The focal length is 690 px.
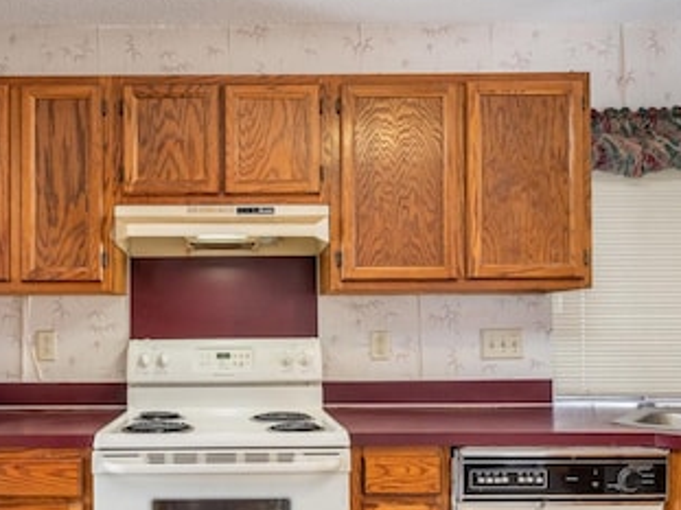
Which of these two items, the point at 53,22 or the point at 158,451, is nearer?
the point at 158,451

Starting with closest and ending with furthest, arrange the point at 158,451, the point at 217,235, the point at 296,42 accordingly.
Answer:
the point at 158,451 < the point at 217,235 < the point at 296,42

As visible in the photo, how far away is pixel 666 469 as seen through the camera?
2.21m

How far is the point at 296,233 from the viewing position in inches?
95.7

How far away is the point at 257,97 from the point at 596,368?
5.75 ft

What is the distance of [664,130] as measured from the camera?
3.02m

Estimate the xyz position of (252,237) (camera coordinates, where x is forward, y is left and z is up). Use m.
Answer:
(2.48, 0.32, 0.06)

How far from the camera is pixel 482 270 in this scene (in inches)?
102

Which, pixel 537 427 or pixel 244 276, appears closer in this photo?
pixel 537 427

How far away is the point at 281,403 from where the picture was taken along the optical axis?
261 centimetres

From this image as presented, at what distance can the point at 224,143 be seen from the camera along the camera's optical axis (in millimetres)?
2492

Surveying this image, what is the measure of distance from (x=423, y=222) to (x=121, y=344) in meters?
1.26

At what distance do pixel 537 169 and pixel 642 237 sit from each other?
71 cm

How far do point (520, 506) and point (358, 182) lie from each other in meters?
1.21

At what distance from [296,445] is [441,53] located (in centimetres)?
178

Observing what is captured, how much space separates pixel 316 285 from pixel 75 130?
3.57 feet

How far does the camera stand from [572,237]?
2.63 metres

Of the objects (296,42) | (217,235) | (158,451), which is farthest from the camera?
(296,42)

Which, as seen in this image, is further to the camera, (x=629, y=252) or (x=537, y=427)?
(x=629, y=252)

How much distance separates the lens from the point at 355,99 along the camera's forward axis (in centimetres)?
258

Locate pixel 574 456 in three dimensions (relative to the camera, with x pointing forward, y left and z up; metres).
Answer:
(2.18, -0.70, -0.62)

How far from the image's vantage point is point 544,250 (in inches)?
103

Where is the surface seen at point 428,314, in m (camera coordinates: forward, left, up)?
(2.86, -0.34, -0.25)
